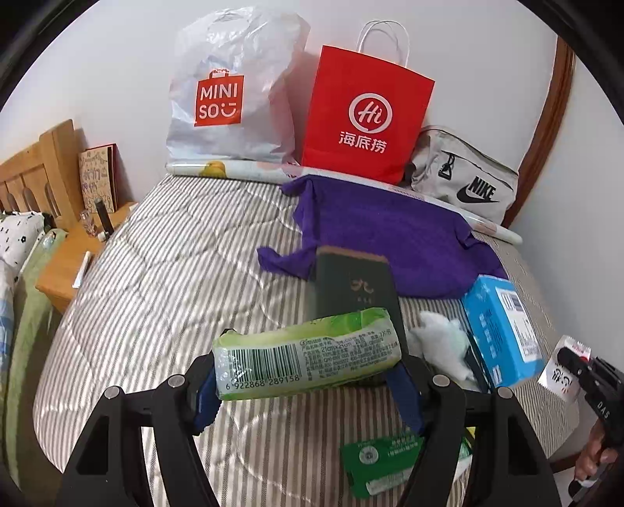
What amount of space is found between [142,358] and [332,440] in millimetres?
192

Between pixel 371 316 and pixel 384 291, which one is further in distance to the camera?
pixel 384 291

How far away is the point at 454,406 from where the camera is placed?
5.7 cm

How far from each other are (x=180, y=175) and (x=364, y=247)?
1.207ft

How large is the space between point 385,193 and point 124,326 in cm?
44.5

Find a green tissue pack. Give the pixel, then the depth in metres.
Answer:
[307, 353], 0.084 metres

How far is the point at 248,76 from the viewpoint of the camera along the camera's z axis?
282 mm

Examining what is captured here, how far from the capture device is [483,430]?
0.05 m

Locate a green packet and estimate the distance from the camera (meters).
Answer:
(378, 464), 0.142 meters

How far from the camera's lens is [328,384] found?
8.1 centimetres

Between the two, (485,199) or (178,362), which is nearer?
(178,362)

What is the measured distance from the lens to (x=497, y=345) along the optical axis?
216mm

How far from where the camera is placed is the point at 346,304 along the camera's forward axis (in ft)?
0.63

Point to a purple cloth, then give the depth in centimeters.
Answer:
(390, 242), 35.6 centimeters

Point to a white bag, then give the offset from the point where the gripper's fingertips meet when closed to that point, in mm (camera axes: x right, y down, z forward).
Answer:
(230, 90), offset (-126, -328, 162)

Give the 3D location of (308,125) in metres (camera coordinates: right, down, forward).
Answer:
(0.001, -0.282, 0.405)

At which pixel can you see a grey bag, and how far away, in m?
[463, 179], 0.431 m

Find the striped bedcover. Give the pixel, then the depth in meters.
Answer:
(163, 281), 0.243 meters

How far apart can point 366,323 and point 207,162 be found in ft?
1.35

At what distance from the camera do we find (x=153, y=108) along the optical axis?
40.8 cm

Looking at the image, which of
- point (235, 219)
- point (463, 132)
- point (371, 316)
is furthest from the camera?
point (463, 132)

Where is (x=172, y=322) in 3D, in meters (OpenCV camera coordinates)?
(-0.138, 0.053, 0.213)

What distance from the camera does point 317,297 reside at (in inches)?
7.76
